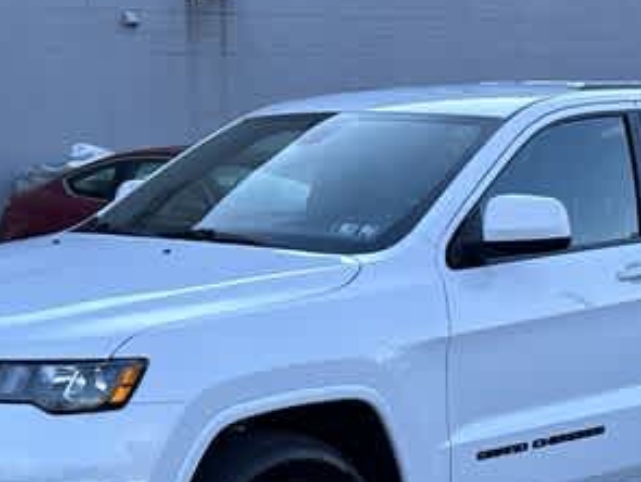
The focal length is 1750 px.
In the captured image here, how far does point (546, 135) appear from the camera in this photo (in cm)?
571

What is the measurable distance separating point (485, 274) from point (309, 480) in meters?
0.90

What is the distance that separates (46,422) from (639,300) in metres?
2.19

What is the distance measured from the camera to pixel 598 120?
19.5 feet

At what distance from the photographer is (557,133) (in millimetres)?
5756

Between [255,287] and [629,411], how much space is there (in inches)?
58.6

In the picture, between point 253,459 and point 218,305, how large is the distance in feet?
1.39

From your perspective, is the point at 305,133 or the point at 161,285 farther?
the point at 305,133

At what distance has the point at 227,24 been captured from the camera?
1795cm

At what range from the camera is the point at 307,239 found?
17.5 ft

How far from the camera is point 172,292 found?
4769mm

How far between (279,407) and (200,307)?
1.12 feet

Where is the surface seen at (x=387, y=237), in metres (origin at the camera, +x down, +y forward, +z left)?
(-0.01, 5.21, -0.20)

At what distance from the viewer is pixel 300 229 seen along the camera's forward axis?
5.44 m

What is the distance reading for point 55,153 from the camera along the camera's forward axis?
16.9m

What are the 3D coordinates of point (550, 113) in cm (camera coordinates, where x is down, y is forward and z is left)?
(-42, 573, -75)

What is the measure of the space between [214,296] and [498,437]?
3.43ft

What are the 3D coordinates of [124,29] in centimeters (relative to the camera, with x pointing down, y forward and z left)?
(-208, 1728, 192)

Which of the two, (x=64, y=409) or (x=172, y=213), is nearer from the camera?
(x=64, y=409)

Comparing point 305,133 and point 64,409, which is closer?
point 64,409

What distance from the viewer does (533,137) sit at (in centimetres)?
565
